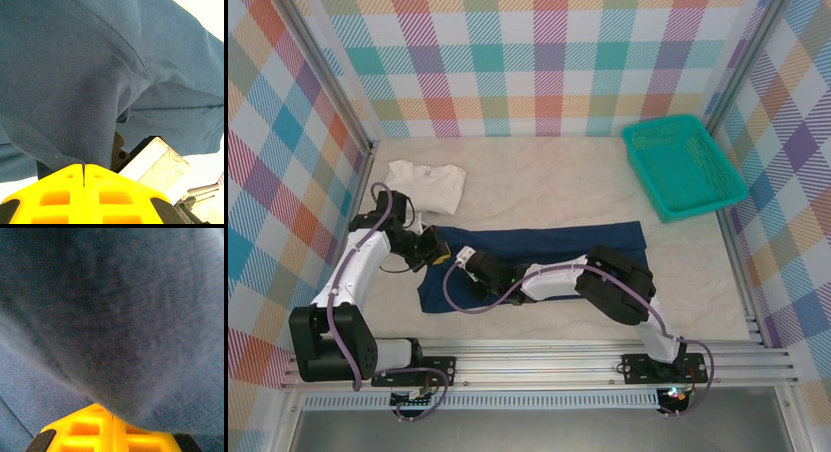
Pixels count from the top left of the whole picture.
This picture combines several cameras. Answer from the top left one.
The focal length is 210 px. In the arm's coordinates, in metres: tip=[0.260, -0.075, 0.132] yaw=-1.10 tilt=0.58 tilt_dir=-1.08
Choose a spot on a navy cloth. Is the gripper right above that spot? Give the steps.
Navy cloth: pixel (48, 49)
Spot straight below the gripper: (24, 107)
Offset right in the picture ≈ 0.033 m
Offset up in the picture ≈ 0.035 m
Picture right, in the arm's axes = (cos(yaw), sin(yaw)) = (cos(-1.10), sin(-1.10)) = (0.454, -0.891)
Picture up, in the arm's axes = (-sin(yaw), cos(yaw)) = (0.891, 0.454)
Move = offset right * picture right + offset up * picture up = 0.033 * (0.454, -0.891) + 0.035 * (0.891, 0.454) = (0.046, -0.014) m
New position = tip + move = (0.260, -0.075) + (0.046, -0.014) = (0.306, -0.089) m
Distance to move = sqrt(0.046^2 + (-0.014)^2) = 0.048 m
Lined up (within 0.02 m)? 0.048 >= 0.02, so no
